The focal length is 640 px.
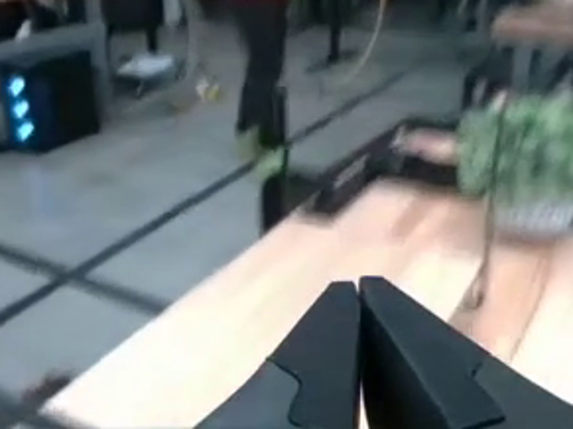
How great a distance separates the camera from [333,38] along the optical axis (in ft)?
15.92

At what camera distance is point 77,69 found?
3.48 metres

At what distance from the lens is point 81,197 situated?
2.95 m

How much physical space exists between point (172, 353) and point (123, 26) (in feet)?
13.89

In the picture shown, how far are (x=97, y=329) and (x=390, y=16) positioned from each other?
3902 millimetres

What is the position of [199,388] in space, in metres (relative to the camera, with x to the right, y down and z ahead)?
(-0.056, 0.112, 0.417)

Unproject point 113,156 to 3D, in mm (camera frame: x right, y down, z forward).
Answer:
(-926, -313, 3417)

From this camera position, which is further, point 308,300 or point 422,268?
point 422,268

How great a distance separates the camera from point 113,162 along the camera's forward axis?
10.919ft

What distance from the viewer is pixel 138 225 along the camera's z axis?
8.752ft

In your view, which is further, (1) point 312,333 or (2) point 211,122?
(2) point 211,122

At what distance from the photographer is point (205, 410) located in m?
0.40

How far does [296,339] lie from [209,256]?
2.35 m

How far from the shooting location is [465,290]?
0.51 metres

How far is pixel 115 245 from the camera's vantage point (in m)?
2.51

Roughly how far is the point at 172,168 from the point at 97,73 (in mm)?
848

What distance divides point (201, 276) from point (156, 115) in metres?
2.00

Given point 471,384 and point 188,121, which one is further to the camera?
point 188,121

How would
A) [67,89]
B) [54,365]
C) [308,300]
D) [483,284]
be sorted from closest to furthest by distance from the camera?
[308,300] < [483,284] < [54,365] < [67,89]

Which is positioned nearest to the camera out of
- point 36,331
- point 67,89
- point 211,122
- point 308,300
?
point 308,300

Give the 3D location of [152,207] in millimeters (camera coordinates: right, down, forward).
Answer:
(-591, -32, 2830)

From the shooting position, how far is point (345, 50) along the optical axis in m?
5.00

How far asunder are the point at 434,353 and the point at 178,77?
15.154 feet
